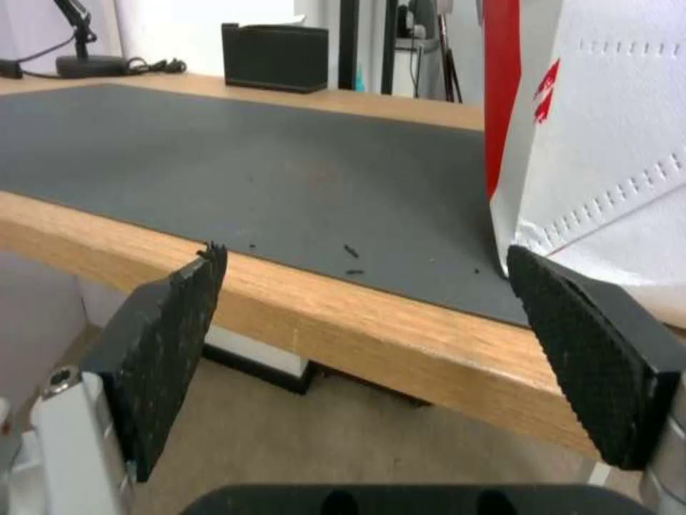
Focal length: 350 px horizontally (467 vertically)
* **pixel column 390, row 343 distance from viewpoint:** 19.8 centimeters
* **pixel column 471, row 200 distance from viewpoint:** 32.2 centimeters
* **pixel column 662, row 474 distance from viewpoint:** 7.4 centimeters
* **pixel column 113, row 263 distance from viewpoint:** 26.1 centimeters
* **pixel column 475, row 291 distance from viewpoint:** 22.3 centimeters
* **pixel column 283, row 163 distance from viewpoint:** 38.0 centimeters
